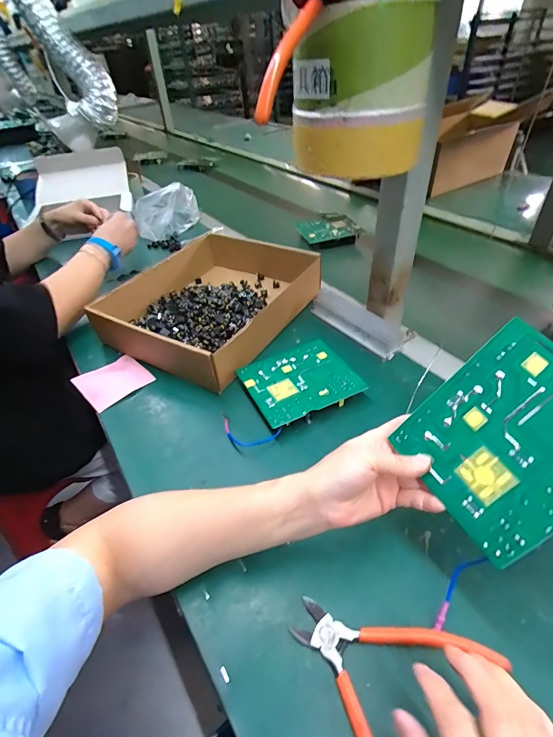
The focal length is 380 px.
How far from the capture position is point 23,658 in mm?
204

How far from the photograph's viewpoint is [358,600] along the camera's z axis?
1.032 ft

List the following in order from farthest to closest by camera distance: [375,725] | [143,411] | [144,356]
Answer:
[144,356]
[143,411]
[375,725]

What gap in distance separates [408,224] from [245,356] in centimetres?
26.7

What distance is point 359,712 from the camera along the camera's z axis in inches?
9.97

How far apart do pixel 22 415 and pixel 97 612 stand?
0.51 meters

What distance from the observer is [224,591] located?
1.063 ft

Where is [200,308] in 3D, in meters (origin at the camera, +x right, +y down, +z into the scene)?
(-0.116, -0.093, 0.580)

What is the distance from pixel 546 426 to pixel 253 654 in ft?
0.88

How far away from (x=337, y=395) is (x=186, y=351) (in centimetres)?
19.8

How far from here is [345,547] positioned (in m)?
0.34

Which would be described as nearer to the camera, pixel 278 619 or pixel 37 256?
pixel 278 619

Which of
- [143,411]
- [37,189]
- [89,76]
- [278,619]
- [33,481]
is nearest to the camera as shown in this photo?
[278,619]

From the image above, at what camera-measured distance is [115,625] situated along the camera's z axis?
95.9cm

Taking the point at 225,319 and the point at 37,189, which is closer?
the point at 225,319

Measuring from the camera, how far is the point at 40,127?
151.9cm

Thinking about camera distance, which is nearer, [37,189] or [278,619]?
[278,619]

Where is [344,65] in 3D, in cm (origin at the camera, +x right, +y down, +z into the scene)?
(5.5, -24.3, 30.2)

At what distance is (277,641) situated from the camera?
0.29 meters

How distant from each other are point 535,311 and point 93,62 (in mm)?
1516

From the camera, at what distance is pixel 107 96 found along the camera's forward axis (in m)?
1.33

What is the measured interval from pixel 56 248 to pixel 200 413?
1.947 feet

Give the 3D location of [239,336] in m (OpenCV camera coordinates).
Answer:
(-0.048, -0.041, 0.491)
